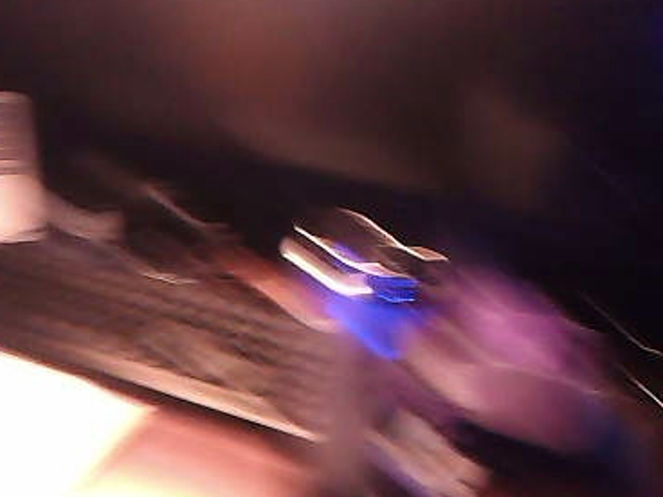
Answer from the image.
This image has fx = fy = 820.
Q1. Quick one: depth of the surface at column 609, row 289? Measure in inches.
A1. 37.0 inches.

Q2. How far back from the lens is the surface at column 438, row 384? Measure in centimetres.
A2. 73.9 centimetres.

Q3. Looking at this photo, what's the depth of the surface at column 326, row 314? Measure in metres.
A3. 0.550 metres.

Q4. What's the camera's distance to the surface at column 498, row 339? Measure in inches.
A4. 26.5 inches.

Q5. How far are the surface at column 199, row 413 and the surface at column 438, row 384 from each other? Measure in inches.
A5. 8.5 inches.

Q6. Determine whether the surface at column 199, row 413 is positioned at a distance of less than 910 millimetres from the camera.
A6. Yep.

